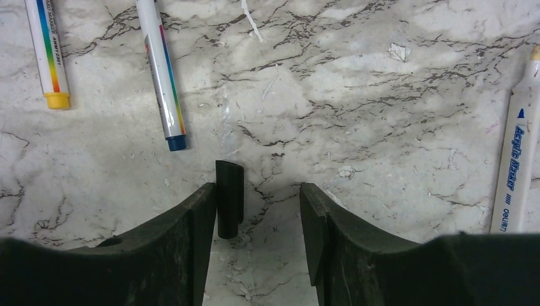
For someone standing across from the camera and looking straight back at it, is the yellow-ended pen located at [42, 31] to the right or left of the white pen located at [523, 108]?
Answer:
right
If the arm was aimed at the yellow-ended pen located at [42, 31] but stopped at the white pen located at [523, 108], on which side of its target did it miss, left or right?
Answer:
right
